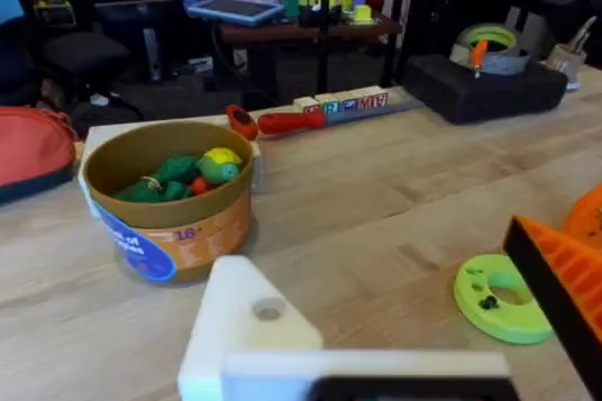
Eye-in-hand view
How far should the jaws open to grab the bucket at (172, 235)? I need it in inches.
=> 4.7 inches
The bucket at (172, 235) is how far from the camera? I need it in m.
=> 0.324 metres
